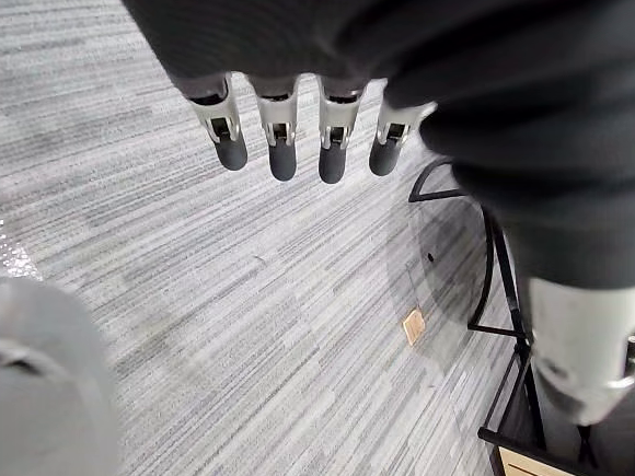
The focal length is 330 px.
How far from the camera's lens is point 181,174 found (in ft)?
1.981

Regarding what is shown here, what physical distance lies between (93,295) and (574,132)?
58.7 centimetres

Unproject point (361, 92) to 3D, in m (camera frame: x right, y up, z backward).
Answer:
(0.016, 0.052, -0.120)

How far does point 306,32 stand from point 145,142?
590 mm

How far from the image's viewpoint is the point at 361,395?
34.68 inches

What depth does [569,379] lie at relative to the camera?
92 mm

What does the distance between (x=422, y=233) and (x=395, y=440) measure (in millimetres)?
676

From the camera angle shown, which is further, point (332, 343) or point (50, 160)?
point (332, 343)

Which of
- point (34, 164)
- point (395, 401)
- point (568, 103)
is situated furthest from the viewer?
point (395, 401)

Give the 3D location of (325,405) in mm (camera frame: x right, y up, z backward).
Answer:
(19, -407, -784)

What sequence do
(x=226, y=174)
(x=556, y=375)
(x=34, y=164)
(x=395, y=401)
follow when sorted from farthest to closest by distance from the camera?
(x=395, y=401), (x=226, y=174), (x=34, y=164), (x=556, y=375)

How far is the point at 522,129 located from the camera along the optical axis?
0.200 feet

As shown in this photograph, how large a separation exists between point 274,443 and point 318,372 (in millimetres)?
174

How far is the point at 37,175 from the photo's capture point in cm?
47.5

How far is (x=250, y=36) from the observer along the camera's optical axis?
7.0 cm

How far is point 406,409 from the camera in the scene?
3.404ft

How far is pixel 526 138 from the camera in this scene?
2.42 inches

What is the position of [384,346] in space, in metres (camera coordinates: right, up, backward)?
(0.201, -0.325, -0.973)

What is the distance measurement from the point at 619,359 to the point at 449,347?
4.384 feet

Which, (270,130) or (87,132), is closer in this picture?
(270,130)

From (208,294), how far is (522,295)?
0.594m

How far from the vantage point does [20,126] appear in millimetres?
469
